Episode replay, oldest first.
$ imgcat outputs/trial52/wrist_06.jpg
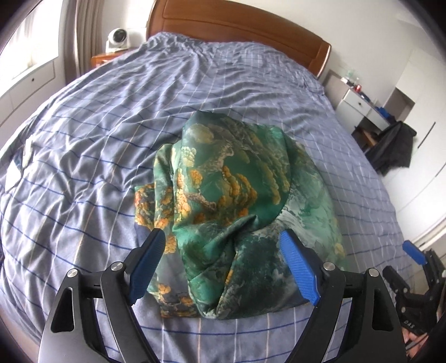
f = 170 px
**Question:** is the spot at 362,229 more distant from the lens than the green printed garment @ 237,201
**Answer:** Yep.

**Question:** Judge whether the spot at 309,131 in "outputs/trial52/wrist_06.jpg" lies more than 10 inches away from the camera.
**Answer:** Yep.

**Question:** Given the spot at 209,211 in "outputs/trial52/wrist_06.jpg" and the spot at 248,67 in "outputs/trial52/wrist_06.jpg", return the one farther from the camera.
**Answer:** The spot at 248,67 in "outputs/trial52/wrist_06.jpg".

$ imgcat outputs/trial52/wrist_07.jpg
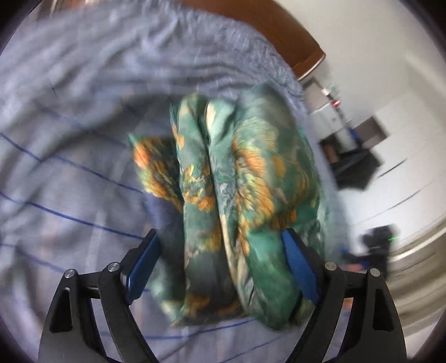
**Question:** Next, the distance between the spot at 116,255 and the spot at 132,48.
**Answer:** 14.7 inches.

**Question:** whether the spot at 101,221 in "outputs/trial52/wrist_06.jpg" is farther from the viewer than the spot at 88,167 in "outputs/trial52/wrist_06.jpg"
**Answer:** Nope.

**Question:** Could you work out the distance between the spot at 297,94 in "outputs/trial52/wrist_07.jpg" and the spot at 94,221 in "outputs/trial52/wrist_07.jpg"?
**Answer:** 52.6 inches.

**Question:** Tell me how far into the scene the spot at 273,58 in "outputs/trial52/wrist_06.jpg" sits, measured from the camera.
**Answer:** 41.3 inches.

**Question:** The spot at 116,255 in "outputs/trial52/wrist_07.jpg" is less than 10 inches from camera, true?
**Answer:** Yep.

